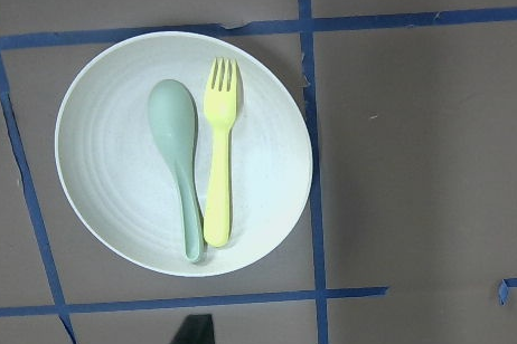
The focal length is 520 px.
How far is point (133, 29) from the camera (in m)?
0.395
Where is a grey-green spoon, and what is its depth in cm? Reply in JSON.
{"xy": [184, 154], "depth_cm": 41.3}
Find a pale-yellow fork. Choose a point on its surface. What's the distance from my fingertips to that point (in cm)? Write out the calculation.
Where the fingertips would meet: pixel (370, 323), depth ~ 15.9 cm
Pale-yellow fork: pixel (218, 171), depth ~ 42.2 cm
Ahead = object depth - fingertip depth = 42.2 - 15.9 = 26.3 cm
Right of the fingertips ~ -10.3 cm
Down from the fingertips ~ -5.9 cm
Straight-line distance = sqrt(ahead**2 + right**2 + down**2) = sqrt(26.3**2 + (-10.3)**2 + (-5.9)**2) = 28.9 cm
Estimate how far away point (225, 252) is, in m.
0.449
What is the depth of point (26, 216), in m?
0.446
